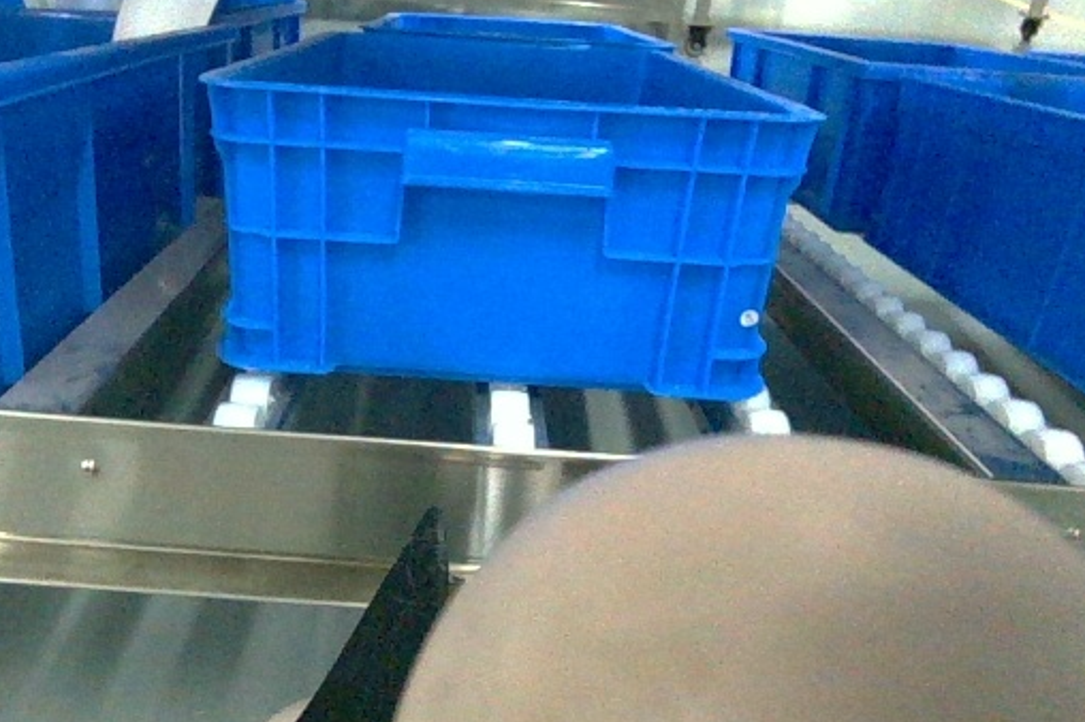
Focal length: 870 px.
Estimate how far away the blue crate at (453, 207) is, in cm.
45.5
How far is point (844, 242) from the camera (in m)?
0.900
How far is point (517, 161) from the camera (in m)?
0.425
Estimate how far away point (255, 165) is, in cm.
44.5
